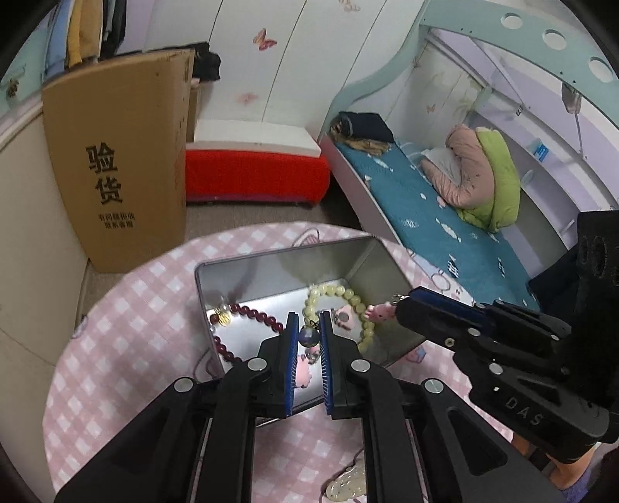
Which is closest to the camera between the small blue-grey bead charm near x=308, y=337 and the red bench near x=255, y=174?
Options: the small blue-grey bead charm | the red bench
the small blue-grey bead charm
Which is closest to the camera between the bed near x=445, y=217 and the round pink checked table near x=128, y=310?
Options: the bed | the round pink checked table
the round pink checked table
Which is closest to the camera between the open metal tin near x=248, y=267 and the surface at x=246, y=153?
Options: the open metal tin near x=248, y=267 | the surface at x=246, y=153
the open metal tin near x=248, y=267
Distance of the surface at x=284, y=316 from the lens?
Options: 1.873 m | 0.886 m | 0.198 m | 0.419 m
0.198 m
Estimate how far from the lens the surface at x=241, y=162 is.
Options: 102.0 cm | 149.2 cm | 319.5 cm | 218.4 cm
102.0 cm
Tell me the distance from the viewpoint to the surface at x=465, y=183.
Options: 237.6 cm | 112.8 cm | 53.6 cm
112.8 cm
